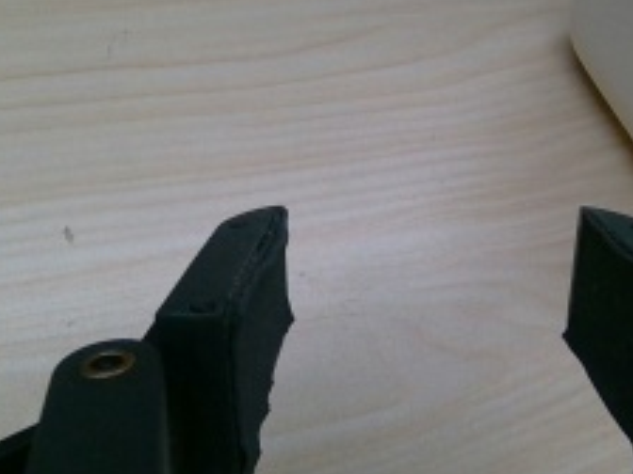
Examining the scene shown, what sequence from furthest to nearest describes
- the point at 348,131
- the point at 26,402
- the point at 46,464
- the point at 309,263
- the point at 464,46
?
the point at 464,46
the point at 348,131
the point at 309,263
the point at 26,402
the point at 46,464

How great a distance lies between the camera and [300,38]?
9.30 inches

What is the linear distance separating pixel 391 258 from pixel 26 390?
4.13 inches

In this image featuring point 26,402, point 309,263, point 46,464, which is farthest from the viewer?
point 309,263

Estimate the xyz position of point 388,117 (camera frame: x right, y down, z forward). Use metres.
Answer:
(0.026, -0.043, 0.218)

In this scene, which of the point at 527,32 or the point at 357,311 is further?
the point at 527,32

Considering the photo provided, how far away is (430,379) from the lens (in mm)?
169

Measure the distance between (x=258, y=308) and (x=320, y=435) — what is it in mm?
86

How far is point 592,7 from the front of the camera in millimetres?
209

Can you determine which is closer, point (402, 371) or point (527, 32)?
point (402, 371)

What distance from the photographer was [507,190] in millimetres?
203

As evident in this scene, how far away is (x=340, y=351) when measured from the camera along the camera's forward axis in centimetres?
17.3

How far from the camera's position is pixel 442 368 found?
0.171m

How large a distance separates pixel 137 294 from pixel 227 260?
10.0cm

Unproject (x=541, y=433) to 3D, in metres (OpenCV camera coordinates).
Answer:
(0.061, 0.054, 0.162)

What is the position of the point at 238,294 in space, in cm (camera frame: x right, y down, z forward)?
(-1.0, 0.7, 8.0)

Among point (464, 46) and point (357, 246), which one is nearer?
point (357, 246)

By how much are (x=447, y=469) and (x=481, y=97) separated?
0.442 feet

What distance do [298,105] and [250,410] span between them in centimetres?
15.2

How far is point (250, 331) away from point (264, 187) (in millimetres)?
121

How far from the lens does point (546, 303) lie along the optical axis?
183mm

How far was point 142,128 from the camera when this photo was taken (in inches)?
8.27

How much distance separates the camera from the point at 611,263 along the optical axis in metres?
0.088
